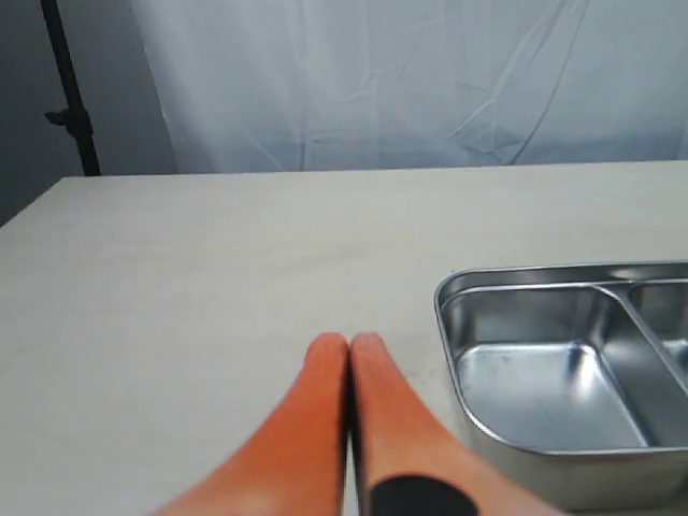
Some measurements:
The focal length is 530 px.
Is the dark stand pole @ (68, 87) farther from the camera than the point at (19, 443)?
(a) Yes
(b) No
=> a
